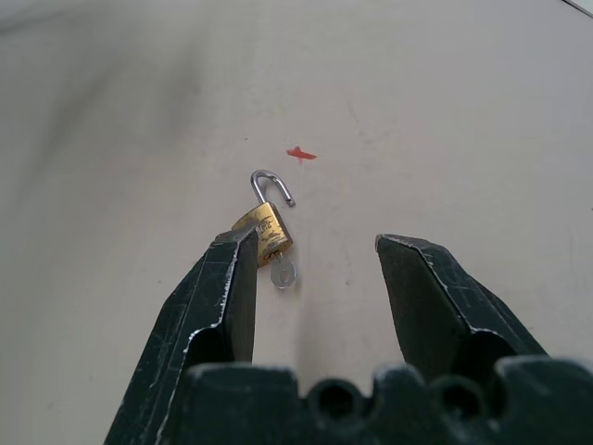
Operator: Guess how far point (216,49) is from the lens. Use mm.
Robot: Around 242 mm
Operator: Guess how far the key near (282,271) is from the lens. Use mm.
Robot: Around 158 mm
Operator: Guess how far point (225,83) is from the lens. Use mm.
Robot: Around 224 mm
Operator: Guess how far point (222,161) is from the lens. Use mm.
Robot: Around 192 mm
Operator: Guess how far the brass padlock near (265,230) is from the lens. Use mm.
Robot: Around 166 mm
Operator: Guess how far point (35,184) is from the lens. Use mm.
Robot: Around 191 mm
